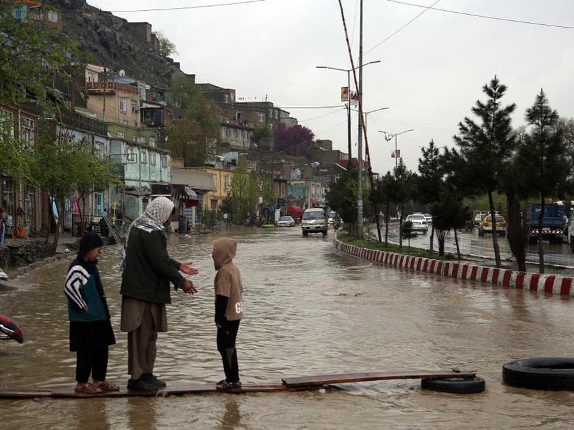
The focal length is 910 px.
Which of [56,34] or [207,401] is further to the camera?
[56,34]

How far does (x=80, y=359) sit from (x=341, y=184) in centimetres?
6438

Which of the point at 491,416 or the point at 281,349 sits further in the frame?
the point at 281,349

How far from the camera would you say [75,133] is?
59.4 metres

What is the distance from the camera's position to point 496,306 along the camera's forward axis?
57.9 ft

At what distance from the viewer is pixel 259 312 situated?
54.3ft

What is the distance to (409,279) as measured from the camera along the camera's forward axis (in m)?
25.2

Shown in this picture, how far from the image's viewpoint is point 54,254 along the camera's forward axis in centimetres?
3402

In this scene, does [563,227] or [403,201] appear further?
[563,227]

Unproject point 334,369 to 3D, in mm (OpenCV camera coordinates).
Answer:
(549, 1794, 10511)

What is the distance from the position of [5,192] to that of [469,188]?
76.2ft

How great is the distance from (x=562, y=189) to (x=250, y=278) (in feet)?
28.2

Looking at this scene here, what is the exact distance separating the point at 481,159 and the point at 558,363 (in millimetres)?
17060

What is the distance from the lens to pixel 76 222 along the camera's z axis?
53.6 m

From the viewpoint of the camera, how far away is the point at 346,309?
56.2 feet

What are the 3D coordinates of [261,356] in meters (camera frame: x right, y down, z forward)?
(-0.33, 1.80, 11.48)

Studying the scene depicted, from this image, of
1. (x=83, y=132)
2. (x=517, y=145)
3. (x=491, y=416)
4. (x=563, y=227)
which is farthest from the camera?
(x=83, y=132)

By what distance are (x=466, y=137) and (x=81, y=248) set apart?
20631 millimetres

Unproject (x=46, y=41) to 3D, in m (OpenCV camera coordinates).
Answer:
(-3.62, -2.61, 13.49)

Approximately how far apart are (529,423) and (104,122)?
201 ft

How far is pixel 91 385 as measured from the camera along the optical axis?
8564 mm

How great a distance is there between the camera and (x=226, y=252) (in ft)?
29.1

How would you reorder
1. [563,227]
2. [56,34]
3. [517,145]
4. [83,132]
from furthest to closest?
1. [83,132]
2. [563,227]
3. [517,145]
4. [56,34]
